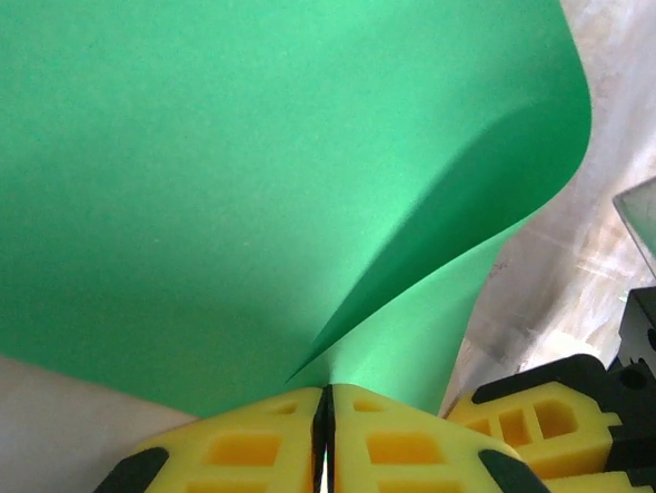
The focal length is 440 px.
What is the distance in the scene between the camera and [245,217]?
0.065 metres

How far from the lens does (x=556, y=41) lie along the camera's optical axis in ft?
0.341

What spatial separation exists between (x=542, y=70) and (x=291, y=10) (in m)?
0.073

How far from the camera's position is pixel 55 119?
45 millimetres

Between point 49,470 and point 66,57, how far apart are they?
0.053 m

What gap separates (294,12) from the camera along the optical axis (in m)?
0.058

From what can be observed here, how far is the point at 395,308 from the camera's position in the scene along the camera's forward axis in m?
0.098

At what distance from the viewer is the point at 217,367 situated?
0.071 meters

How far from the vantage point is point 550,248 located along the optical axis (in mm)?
154

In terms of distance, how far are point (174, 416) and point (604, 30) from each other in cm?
14.4

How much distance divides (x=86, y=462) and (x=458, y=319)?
0.311ft

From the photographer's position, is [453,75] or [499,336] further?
[499,336]

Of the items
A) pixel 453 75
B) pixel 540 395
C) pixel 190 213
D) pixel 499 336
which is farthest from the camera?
pixel 499 336

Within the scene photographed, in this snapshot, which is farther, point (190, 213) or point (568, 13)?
point (568, 13)

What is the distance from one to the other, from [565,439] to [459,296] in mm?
47

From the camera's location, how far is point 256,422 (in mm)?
72

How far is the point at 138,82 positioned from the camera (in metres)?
0.049

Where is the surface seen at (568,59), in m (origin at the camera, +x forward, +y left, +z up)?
(0.110, -0.061, 0.047)

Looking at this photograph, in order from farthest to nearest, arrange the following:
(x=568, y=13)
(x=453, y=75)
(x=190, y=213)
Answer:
(x=568, y=13) → (x=453, y=75) → (x=190, y=213)

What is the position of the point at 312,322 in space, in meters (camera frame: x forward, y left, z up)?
(0.082, 0.003, -0.014)

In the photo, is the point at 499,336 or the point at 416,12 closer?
the point at 416,12

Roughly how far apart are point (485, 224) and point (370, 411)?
0.058m

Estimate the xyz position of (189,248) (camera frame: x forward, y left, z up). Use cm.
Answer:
(6.0, 1.9, 0.0)
